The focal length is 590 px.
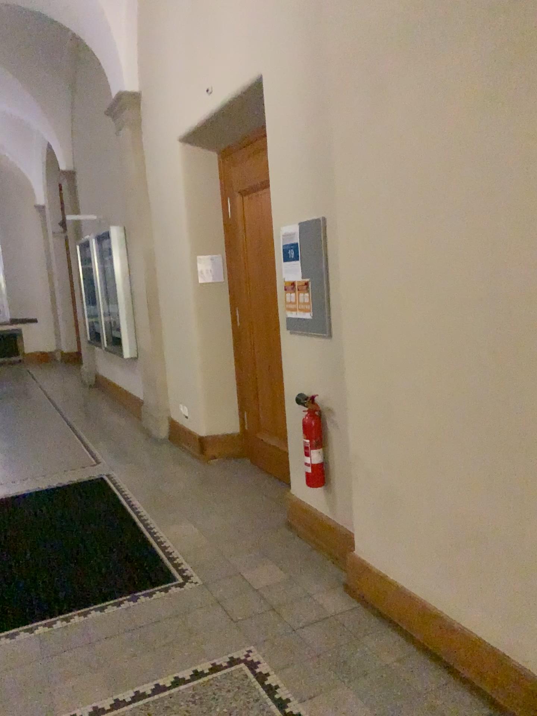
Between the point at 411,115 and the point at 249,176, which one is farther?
the point at 249,176

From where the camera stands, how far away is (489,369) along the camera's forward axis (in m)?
1.94

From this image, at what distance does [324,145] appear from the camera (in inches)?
111

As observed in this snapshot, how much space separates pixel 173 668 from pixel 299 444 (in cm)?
126

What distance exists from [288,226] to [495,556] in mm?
1965

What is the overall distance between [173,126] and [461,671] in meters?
4.18

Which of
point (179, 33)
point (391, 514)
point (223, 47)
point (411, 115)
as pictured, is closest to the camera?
point (411, 115)

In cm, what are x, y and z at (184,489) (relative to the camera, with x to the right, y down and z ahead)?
(-60, 102, 434)

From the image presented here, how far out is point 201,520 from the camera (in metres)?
3.77

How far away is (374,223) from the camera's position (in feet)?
7.86

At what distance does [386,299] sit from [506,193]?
2.30 ft

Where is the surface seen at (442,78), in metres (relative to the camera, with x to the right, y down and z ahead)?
(0.58, -0.90, 1.96)

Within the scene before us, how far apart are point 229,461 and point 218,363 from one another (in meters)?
0.82

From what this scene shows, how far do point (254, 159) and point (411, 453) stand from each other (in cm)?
277

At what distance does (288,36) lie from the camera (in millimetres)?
3027

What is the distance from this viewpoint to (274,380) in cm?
438

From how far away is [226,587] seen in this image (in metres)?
2.94

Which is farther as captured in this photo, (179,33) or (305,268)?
(179,33)

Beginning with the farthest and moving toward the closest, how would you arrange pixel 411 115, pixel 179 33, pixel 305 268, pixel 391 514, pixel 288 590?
pixel 179 33 → pixel 305 268 → pixel 288 590 → pixel 391 514 → pixel 411 115

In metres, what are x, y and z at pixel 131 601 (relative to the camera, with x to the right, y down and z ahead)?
(-0.66, 1.22, 2.88)

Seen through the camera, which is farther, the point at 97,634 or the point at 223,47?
the point at 223,47

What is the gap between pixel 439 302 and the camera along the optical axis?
2.11 meters

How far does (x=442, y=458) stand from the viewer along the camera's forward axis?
2199 mm
